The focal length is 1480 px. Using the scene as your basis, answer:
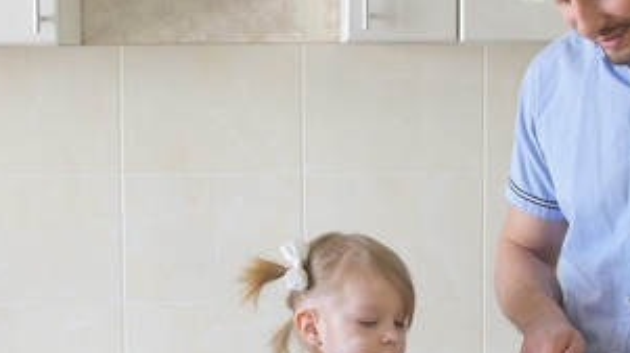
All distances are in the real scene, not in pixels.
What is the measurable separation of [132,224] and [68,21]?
46cm

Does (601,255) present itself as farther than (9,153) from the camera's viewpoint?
No

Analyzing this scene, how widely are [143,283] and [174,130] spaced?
1.04ft

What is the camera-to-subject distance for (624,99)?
1.97 m

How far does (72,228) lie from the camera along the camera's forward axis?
2.97 m

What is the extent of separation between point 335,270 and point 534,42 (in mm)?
830

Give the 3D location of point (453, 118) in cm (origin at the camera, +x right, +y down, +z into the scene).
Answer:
(27, -12, 296)

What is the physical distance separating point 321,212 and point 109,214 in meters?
0.42

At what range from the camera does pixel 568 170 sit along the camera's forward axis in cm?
203

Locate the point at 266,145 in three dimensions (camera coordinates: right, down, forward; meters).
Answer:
(-0.10, -0.06, 2.96)

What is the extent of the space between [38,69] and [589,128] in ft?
4.33

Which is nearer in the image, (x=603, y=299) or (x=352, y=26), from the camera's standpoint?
(x=603, y=299)

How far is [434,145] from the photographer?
2965 mm

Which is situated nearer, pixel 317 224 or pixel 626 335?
pixel 626 335

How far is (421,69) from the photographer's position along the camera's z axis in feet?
9.69

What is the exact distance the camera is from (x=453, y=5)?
2622 mm

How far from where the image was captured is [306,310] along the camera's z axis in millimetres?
2053

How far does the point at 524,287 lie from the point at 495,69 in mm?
977

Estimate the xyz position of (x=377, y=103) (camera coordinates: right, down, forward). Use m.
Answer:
(0.12, -0.15, 2.96)

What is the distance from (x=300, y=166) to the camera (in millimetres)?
2968

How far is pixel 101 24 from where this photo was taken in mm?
2946
